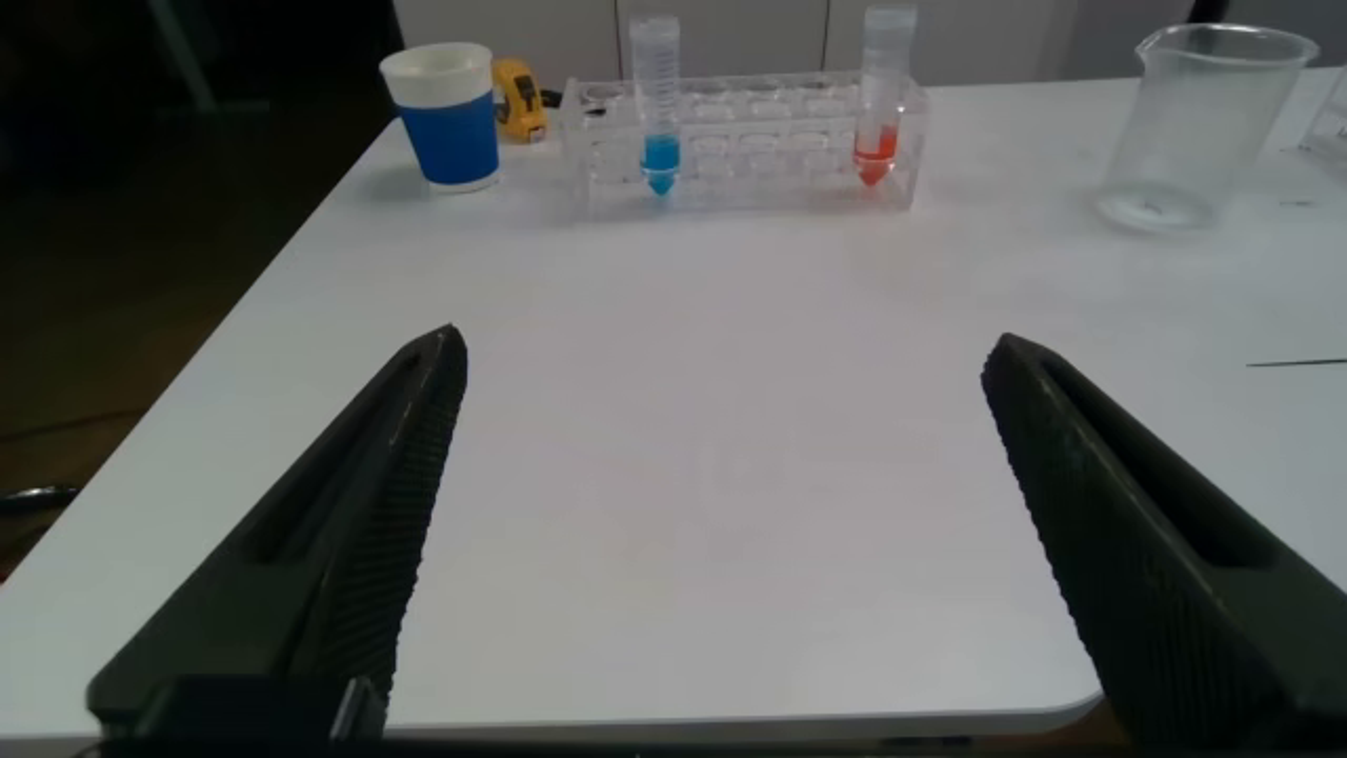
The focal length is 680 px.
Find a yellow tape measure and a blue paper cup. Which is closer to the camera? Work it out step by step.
Yellow tape measure: pixel (520, 116), depth ≈ 58.2 cm
Blue paper cup: pixel (436, 74), depth ≈ 45.5 cm
Compare the depths: 45.5 < 58.2
Answer: blue paper cup
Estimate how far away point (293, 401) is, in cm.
34.9
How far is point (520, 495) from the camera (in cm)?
29.3
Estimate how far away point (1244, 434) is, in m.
0.30
